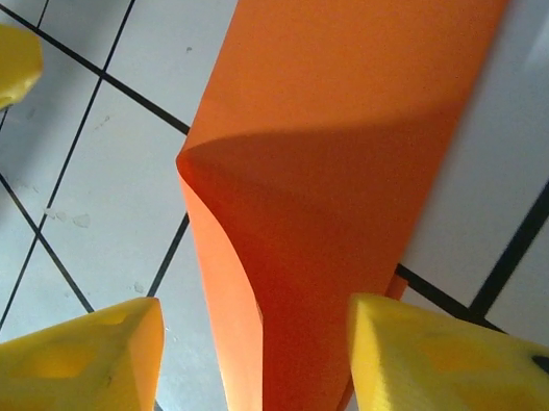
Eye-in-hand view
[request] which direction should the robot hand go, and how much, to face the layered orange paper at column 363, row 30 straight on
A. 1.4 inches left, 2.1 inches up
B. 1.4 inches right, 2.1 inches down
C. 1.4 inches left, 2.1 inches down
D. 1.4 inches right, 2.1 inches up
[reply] D
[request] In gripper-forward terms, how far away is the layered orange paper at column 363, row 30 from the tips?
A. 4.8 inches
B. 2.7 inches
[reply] B
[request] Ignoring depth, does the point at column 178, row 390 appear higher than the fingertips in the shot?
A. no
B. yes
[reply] A
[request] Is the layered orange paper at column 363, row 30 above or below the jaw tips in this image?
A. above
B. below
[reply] A
